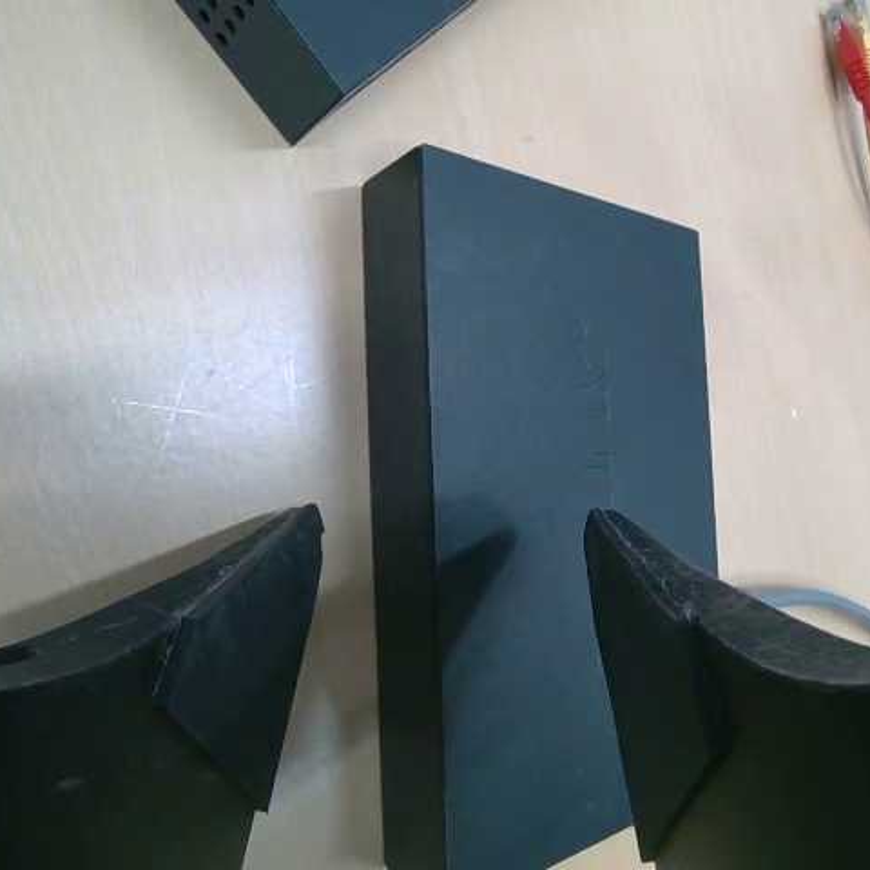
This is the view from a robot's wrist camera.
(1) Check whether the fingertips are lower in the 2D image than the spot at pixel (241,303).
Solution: yes
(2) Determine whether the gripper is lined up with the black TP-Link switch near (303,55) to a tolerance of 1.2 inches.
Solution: no
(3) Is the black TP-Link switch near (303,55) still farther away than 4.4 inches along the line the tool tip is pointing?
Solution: no
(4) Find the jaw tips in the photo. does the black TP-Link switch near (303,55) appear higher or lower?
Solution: higher
